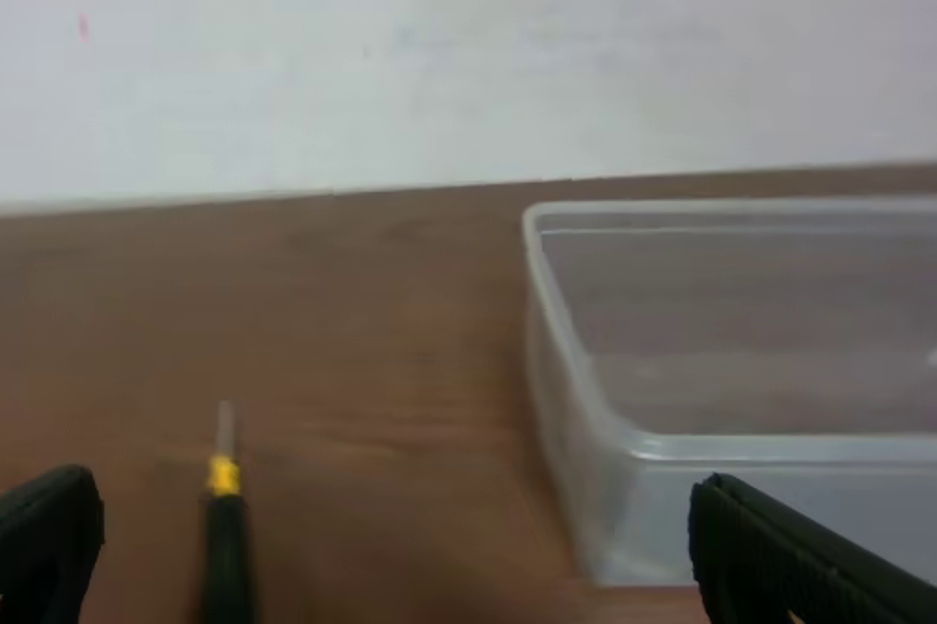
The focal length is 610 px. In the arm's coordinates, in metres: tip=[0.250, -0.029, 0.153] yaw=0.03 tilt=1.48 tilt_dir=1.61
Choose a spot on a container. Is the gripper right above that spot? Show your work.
Container: pixel (759, 328)
Where the gripper would land: below the image
Gap right in the image ≈ 0.236 m
Gap up in the image ≈ 0.262 m
Image right, in the arm's axes = (cos(yaw), sin(yaw)) = (cos(0.03), sin(0.03)) = (1.000, 0.030)
Image up, in the arm's axes = (-sin(yaw), cos(yaw)) = (-0.030, 1.000)
Move = gap right × image right + gap up × image up = 0.236 × (1.000, 0.030) + 0.262 × (-0.030, 1.000) = (0.228, 0.269) m
New position = tip + move = (0.250, -0.029) + (0.228, 0.269) = (0.478, 0.240) m
Length of the move = √(0.228² + 0.269²) = 0.353 m
Lined up (within 0.02 m)? 0.353 ≥ 0.02, so no
